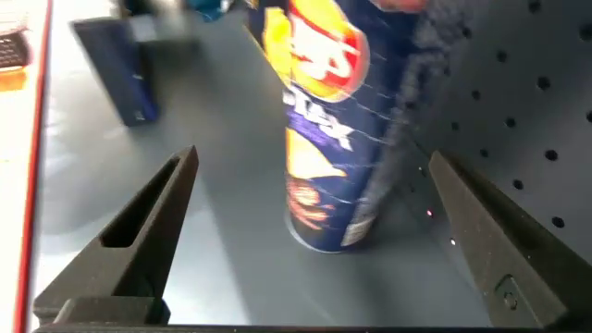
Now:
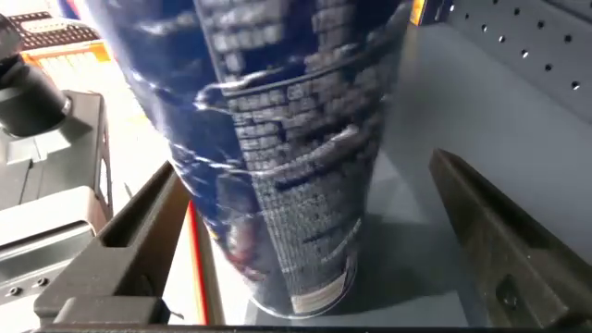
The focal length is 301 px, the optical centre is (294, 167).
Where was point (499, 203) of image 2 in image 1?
on the gripper
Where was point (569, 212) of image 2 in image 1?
[374, 292]
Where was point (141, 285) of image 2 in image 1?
on the gripper
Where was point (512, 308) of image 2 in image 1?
on the gripper
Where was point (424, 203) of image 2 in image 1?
[250, 292]
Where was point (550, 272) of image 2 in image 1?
on the gripper
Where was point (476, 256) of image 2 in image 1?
on the gripper
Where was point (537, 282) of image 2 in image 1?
on the gripper
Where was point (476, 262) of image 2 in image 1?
on the gripper
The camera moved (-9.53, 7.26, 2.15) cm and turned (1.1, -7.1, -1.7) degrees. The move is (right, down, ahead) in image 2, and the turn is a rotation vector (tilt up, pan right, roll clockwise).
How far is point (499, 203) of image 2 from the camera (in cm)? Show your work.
Same point in image 1: it moves with the camera, so can't triangulate
Estimated depth ≈ 8.9 cm
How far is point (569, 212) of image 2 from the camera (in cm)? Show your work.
Same point in image 1: (374, 292)
Lens distortion: small
Corrected for the turn = (374, 292) rotated by (-1.1, 7.1, 1.7) degrees = (412, 307)
Shift in x = 412 - 569 = -157 px
Pixels from centre = 412 - 294 = 118 px
Depth = (focal length × move right - pixels from centre × move ahead) / shift = (301 × (-9.53) - 118 × 2.15) / (-157) = (-2868.53 - 253.7) / (-157) = -3122.23 / (-157) = 19.9 cm
